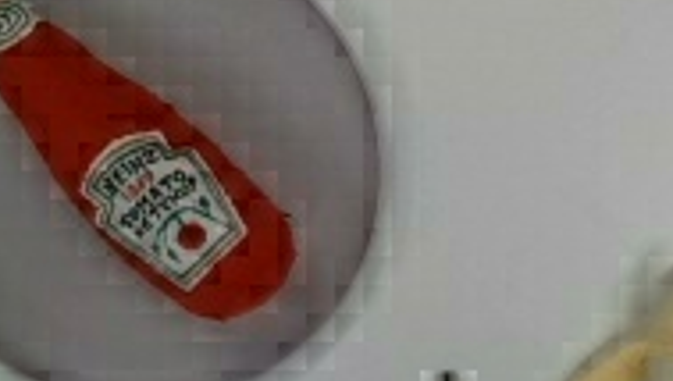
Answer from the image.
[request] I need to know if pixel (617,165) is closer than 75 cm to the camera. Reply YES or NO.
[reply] YES.
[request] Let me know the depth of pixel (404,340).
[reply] 54.9 cm from the camera.
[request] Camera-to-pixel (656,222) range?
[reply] I'd say 54.7 cm.
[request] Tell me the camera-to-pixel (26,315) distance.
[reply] Close to 54.4 cm.
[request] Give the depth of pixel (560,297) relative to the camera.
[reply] 54.7 cm from the camera.
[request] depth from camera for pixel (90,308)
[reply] Maybe 54.3 cm.
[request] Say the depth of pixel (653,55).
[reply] I'd estimate 55.2 cm.
